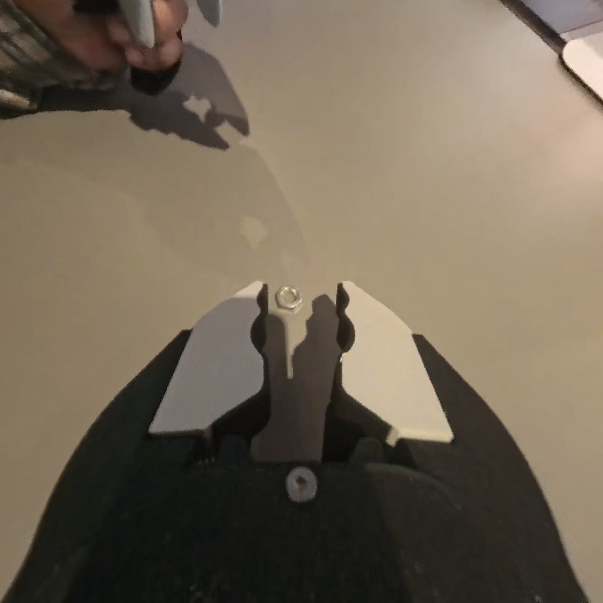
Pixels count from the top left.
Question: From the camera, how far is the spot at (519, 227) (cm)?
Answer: 20.2 centimeters

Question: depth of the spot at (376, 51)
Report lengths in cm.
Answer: 26.2 centimeters

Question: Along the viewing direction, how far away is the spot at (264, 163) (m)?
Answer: 0.218 meters

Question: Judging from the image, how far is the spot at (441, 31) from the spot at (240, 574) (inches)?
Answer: 16.8 inches

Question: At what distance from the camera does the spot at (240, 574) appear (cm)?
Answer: 3.9 centimeters

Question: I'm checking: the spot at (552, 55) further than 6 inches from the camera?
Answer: yes

